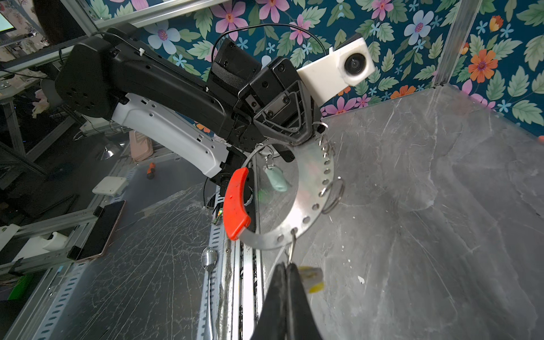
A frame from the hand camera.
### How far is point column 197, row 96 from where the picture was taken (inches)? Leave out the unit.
11.1

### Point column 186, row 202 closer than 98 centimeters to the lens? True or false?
True

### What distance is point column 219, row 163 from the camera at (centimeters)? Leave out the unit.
39.5

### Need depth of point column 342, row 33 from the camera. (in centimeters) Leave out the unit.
59.3

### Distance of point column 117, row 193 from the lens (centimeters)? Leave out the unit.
63.3

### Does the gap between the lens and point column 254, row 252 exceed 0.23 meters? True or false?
True

